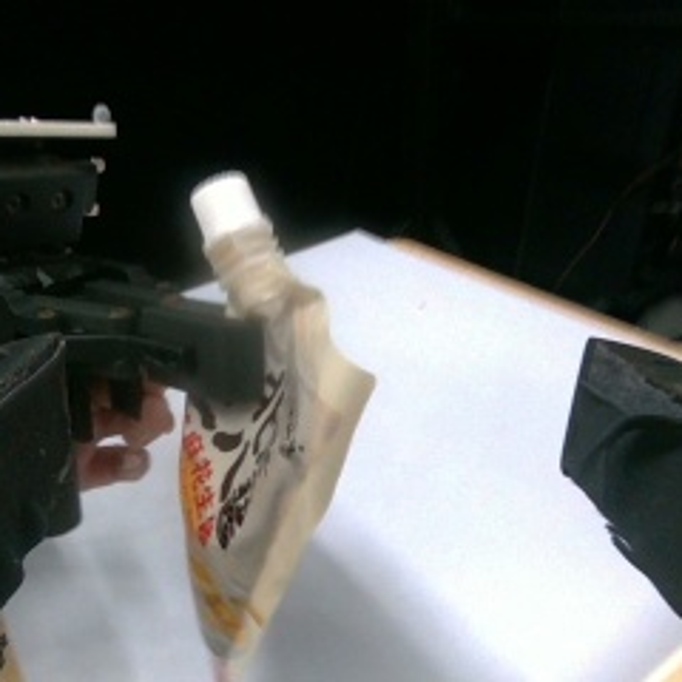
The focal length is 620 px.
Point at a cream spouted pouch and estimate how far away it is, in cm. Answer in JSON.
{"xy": [265, 447], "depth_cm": 15.4}
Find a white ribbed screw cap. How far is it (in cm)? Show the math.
Pixel: (228, 211)
Edge pixels: (197, 214), (251, 195)
Span in the image = √((251 - 197)² + (214 - 195)²) = 57 px
True span ≈ 1.5 cm
Distance from the camera = focal length × true span / span in the image = 620 × 1.5 / 57 = 16.3 cm
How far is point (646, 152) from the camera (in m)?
1.375
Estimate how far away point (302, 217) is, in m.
1.384
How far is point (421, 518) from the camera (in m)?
0.362
